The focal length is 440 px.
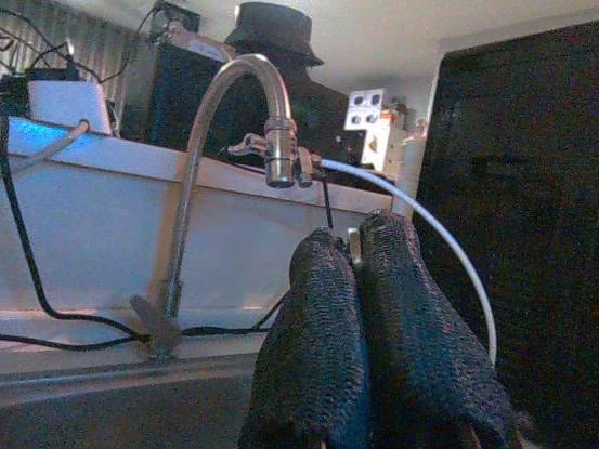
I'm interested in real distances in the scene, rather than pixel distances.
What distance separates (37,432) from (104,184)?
0.240m

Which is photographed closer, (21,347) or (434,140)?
(21,347)

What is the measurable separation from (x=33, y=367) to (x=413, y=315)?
0.471m

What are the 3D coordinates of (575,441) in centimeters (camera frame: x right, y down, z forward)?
(27.2, 21.4, 42.4)

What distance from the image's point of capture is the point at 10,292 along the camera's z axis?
44.9cm

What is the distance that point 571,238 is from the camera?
1.432 feet

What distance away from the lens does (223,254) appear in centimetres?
57.2

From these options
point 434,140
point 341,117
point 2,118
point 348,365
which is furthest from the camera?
point 341,117

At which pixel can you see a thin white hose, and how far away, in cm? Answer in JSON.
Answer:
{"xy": [450, 239], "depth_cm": 41.3}

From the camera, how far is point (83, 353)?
471mm

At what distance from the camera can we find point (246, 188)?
1.835 feet

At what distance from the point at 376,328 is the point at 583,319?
45.3cm

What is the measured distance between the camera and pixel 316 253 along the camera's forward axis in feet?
0.278

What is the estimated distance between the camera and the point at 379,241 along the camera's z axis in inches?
3.33

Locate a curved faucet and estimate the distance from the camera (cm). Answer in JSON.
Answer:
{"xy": [212, 93], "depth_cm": 44.1}

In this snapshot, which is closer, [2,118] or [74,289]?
[2,118]

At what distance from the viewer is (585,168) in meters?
0.428

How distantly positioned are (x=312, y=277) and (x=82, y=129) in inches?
16.37

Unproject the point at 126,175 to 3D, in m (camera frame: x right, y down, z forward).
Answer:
(-0.191, -0.053, 0.489)
